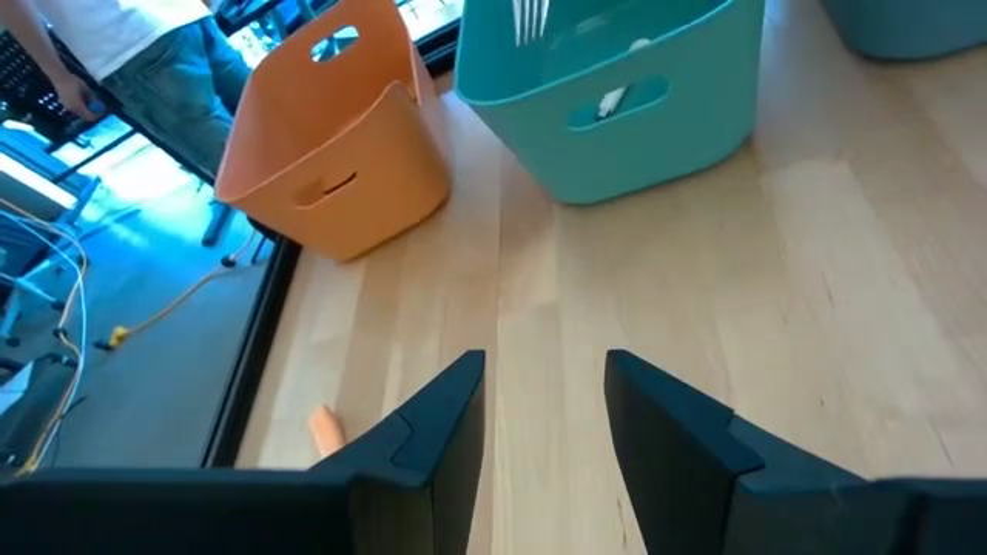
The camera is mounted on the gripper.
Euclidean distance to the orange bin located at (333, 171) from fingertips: 33 centimeters
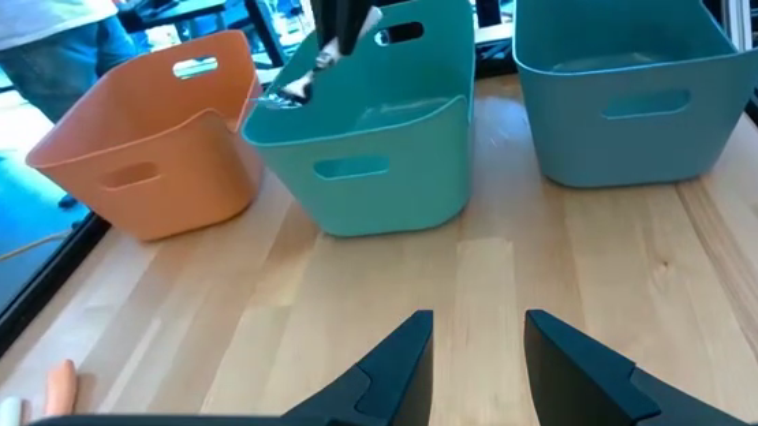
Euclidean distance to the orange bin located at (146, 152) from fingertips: 42 centimeters
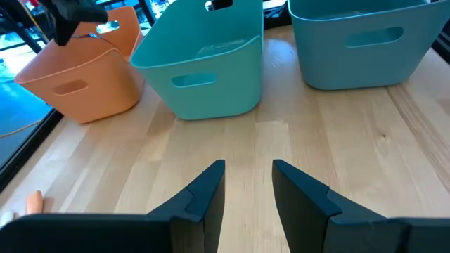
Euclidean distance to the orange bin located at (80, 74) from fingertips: 38 centimeters
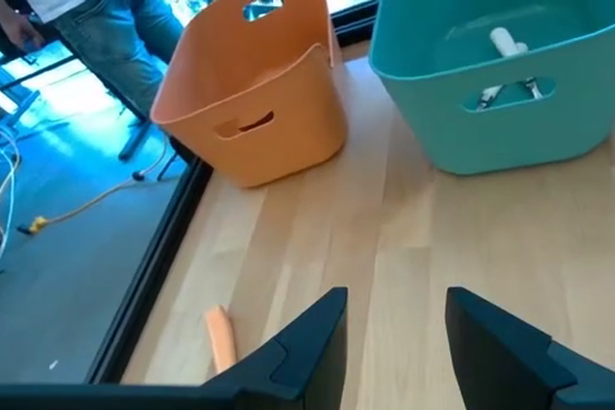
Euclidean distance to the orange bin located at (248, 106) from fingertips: 32 centimeters
